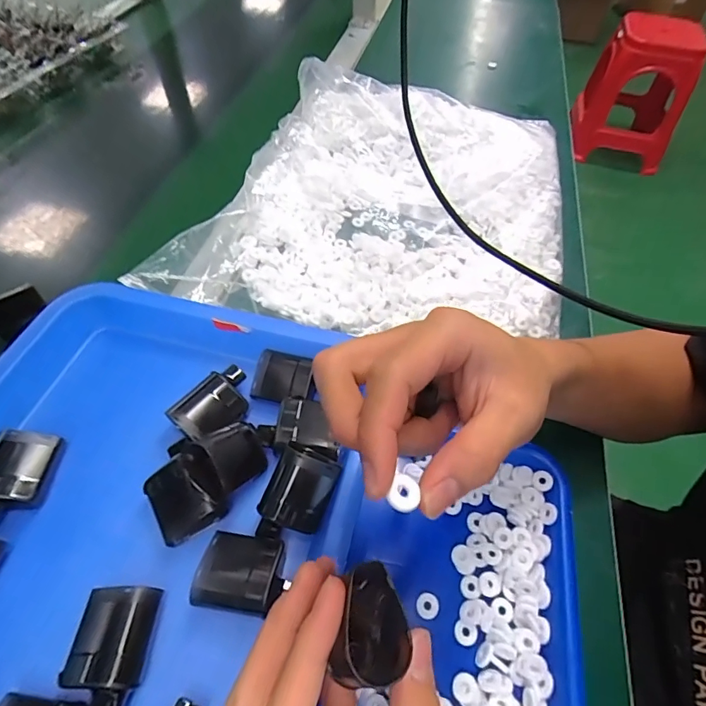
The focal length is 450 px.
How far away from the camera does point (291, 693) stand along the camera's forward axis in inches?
6.12

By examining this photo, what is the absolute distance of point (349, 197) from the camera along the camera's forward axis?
19.70 inches

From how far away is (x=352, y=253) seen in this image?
0.449 metres

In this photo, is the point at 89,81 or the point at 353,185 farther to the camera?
the point at 89,81

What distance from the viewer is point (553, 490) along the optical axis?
1.006 ft

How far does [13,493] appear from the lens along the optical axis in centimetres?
28.0

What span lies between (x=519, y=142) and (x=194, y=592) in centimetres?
54.1

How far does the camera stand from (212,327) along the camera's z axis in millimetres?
344

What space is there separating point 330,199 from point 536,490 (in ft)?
1.144

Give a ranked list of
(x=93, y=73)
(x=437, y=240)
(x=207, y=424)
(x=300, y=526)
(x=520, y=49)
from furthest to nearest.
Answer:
(x=520, y=49) → (x=93, y=73) → (x=437, y=240) → (x=207, y=424) → (x=300, y=526)

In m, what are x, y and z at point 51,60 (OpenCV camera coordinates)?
(-0.431, -0.420, 0.640)

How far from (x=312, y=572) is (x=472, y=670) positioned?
0.484 feet

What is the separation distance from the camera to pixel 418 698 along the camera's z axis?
0.167 m

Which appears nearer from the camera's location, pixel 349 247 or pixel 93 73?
pixel 349 247

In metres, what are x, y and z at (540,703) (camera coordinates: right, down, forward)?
(0.103, 0.190, 0.253)

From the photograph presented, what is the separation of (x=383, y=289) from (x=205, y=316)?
0.535 ft

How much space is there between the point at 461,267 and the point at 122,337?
30.6 centimetres

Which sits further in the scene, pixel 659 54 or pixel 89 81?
pixel 659 54

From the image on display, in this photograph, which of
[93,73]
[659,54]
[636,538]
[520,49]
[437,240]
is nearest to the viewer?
[636,538]

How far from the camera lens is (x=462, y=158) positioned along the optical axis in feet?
1.706

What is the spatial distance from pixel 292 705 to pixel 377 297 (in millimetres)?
312

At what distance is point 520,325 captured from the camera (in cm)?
40.1

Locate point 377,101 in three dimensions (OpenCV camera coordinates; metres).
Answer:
(0.031, -0.322, 0.548)
